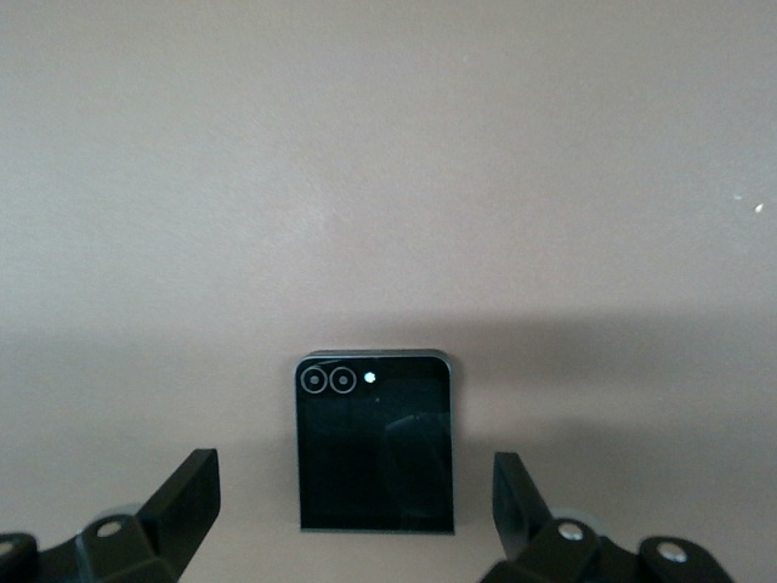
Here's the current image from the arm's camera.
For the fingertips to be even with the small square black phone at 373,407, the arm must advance 2.2 inches.
